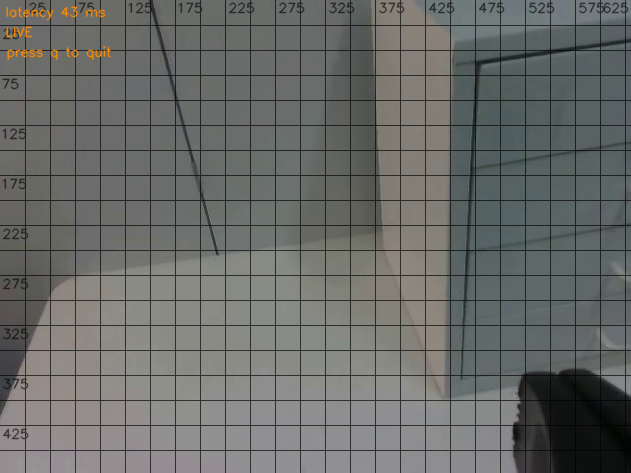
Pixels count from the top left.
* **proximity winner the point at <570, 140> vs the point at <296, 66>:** the point at <570, 140>
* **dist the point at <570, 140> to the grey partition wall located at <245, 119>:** 39.2 cm
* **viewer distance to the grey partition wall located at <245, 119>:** 70.5 cm
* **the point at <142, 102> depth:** 67.8 cm
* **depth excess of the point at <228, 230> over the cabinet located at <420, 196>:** 27.3 cm
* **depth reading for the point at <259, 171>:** 75.0 cm
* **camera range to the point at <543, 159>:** 42.8 cm
